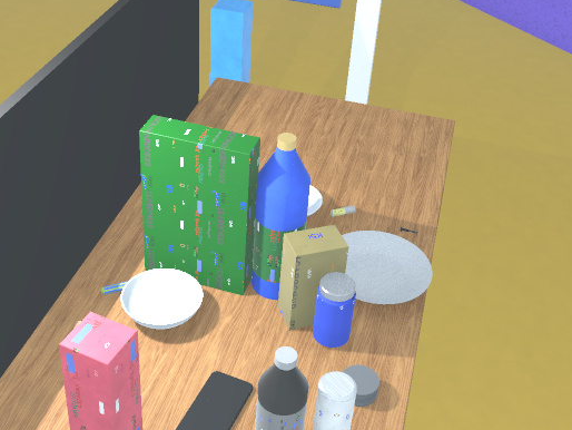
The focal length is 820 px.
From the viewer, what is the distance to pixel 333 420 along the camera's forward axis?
1140 millimetres

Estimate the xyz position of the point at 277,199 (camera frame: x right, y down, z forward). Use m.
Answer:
(-0.014, -0.024, 1.319)

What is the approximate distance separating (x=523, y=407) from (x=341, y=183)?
0.944 metres

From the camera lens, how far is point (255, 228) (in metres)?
1.396

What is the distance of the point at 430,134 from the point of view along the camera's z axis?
1934mm

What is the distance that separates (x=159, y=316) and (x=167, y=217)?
6.61 inches

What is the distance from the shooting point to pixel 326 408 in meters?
1.130

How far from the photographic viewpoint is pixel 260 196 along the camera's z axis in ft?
4.389

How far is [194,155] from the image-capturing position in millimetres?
1304

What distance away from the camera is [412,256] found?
1548 mm

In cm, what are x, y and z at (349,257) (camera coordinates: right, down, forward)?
(12.1, 8.1, 154.9)

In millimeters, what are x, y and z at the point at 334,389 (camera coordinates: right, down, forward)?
(66, 237, 1127)

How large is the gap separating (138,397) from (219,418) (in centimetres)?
13.8

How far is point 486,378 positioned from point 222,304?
1167mm

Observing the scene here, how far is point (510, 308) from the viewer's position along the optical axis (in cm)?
256.9

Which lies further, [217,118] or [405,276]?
[217,118]

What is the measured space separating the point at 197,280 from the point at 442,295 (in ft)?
4.300

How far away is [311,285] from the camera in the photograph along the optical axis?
134.7cm

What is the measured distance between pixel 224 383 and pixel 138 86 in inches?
28.36
